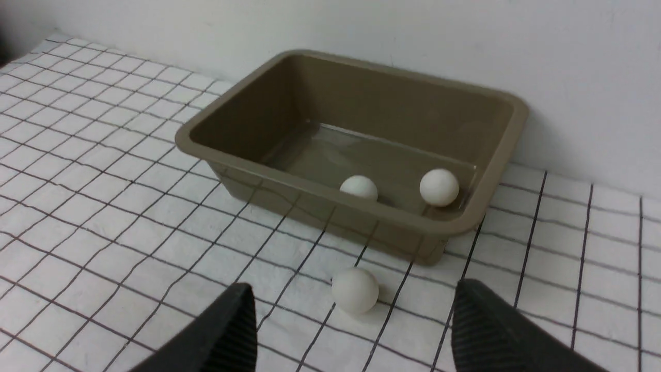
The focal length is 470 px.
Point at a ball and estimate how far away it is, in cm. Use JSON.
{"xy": [439, 184], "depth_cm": 47.1}
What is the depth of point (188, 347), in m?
0.09
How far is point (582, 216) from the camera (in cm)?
48.0
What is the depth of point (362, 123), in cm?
58.7
